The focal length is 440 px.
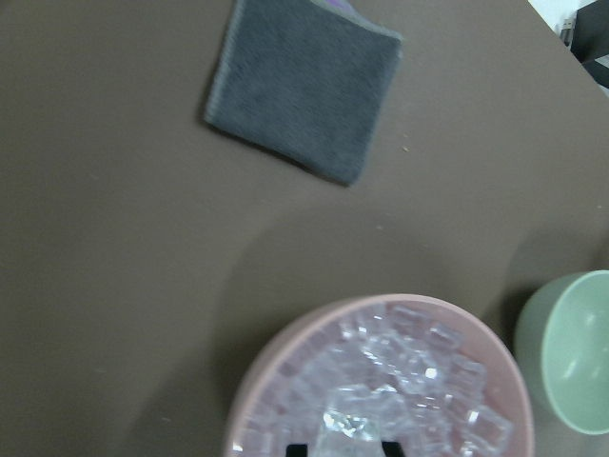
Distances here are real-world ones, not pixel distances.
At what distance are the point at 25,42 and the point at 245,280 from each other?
20.9cm

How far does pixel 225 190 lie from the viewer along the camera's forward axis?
1.041 feet

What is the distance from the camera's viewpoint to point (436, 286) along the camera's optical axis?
1.225 ft

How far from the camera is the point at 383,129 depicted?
355 millimetres

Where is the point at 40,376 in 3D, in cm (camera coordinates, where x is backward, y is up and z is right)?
(-28.0, -9.5, -16.9)

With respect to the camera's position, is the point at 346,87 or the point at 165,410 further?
the point at 346,87

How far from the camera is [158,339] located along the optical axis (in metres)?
0.303

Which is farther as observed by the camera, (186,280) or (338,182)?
(338,182)

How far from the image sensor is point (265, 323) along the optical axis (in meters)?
0.327

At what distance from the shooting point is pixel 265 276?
326mm

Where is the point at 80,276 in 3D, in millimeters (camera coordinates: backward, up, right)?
(-287, -32, -147)

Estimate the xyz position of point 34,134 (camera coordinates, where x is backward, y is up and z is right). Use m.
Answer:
(-0.278, 0.058, -0.172)

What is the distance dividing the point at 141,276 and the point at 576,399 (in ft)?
1.243

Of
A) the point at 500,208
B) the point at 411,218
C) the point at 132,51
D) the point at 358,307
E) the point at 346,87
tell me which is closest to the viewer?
the point at 358,307

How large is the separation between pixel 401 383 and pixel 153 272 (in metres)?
0.183

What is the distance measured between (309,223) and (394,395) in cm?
13.6

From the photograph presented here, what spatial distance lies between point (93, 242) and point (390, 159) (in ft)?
0.751

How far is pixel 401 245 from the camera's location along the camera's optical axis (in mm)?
363

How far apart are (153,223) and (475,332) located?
8.93 inches

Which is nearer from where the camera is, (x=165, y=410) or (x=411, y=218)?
(x=165, y=410)

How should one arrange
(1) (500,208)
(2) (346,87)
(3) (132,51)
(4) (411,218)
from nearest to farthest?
(3) (132,51), (2) (346,87), (4) (411,218), (1) (500,208)

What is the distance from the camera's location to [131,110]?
29.7 centimetres

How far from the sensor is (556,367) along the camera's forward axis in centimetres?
40.0
